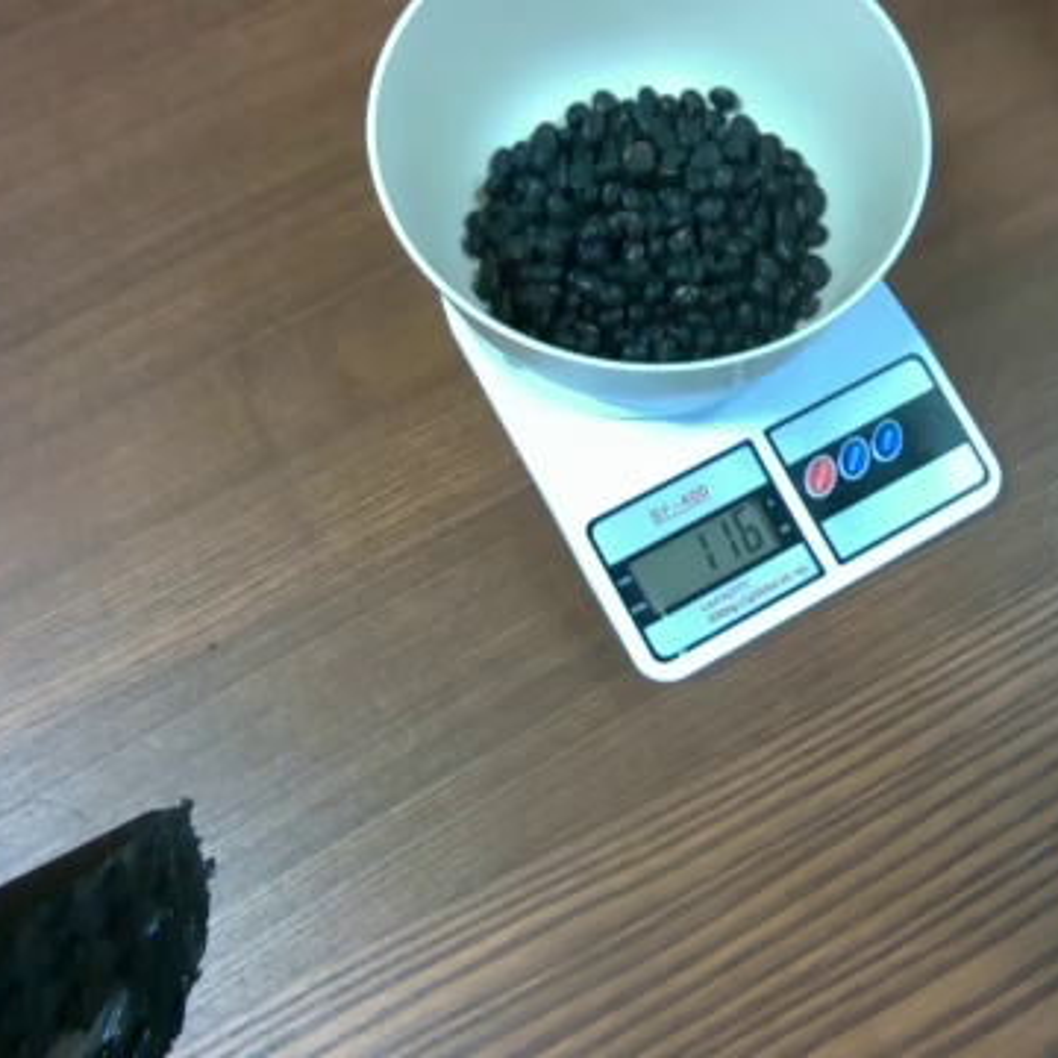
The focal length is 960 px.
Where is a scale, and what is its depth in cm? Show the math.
Location: (736, 509)
Edge pixels: (548, 502), (902, 311)
Apparent size = sqrt((902 - 548)**2 + (502 - 311)**2) = 402 px
Real size ~ 14.9 cm
Depth = focal length * real size / apparent size = 960 * 14.9 / 402 = 35.6 cm
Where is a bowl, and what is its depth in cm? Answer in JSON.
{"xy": [486, 60], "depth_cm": 31.9}
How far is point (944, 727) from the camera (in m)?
0.338
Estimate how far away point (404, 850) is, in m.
0.318
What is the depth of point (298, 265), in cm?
37.5
